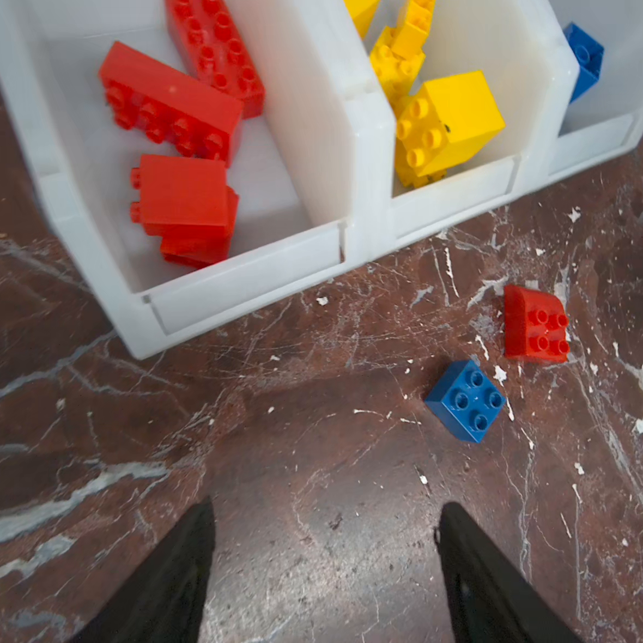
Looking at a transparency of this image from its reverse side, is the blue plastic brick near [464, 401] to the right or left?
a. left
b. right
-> a
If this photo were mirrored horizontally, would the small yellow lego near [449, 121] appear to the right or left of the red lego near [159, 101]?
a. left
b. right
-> a
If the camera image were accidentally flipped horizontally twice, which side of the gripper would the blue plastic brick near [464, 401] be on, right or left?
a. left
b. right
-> b
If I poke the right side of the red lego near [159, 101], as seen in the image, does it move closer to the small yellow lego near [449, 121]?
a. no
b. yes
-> a
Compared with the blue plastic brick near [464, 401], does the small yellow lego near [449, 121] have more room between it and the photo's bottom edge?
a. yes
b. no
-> a
